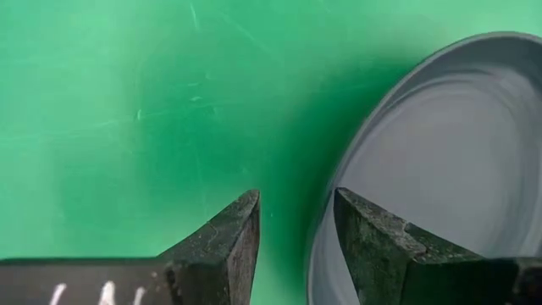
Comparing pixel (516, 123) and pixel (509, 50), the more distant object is pixel (516, 123).
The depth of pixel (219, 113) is 0.117 m.
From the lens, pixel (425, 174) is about 0.150 m away.
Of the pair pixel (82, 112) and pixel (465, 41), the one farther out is pixel (465, 41).
